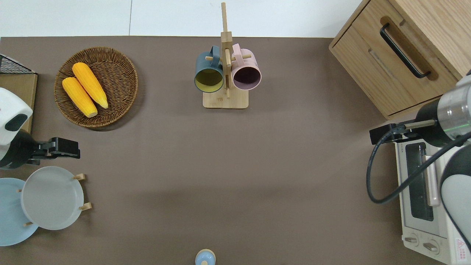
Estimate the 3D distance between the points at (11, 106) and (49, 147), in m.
0.105
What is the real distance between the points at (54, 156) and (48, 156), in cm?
1.0
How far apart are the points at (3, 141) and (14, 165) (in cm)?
7.1
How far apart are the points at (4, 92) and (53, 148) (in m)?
0.118
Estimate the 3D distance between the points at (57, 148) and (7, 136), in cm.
8.6
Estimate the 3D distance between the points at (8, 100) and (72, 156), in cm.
17.9
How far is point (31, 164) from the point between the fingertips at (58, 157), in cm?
4.8
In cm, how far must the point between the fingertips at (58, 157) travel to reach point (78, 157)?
4.9
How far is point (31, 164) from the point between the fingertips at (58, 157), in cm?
4.9
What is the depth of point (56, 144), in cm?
47.0
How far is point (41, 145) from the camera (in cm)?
47.2
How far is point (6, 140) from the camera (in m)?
0.387
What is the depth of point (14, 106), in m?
0.388
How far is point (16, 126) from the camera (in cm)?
39.5
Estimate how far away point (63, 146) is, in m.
0.483
